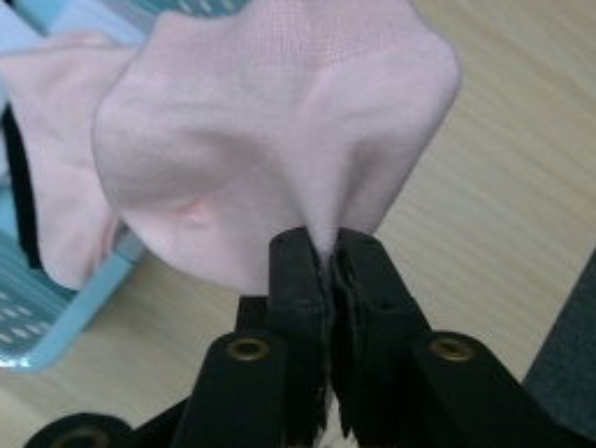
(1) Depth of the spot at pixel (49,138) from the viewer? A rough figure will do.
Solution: I'd estimate 265mm.
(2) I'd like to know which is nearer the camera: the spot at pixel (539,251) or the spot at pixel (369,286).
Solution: The spot at pixel (369,286) is closer.
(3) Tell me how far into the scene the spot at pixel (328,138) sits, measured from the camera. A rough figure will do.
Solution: Around 103mm.
